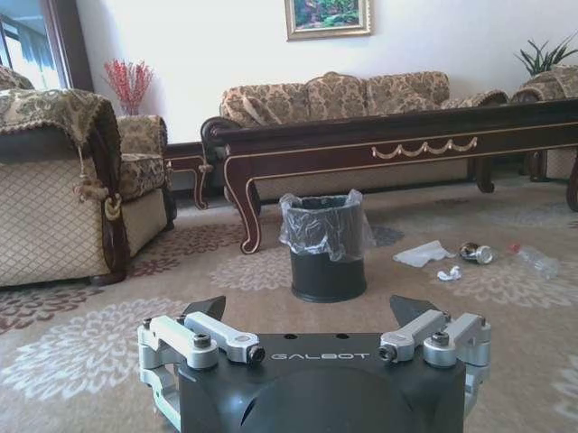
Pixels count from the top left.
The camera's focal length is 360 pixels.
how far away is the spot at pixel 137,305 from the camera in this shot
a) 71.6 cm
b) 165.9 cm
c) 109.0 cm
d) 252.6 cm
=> c
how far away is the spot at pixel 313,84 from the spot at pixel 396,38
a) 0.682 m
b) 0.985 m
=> b
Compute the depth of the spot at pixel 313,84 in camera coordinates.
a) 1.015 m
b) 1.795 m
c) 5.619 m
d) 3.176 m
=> d
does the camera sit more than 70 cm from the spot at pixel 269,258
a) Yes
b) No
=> a
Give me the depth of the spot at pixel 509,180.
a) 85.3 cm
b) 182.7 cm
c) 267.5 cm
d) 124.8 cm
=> c
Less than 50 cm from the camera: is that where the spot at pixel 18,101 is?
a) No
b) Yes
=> a
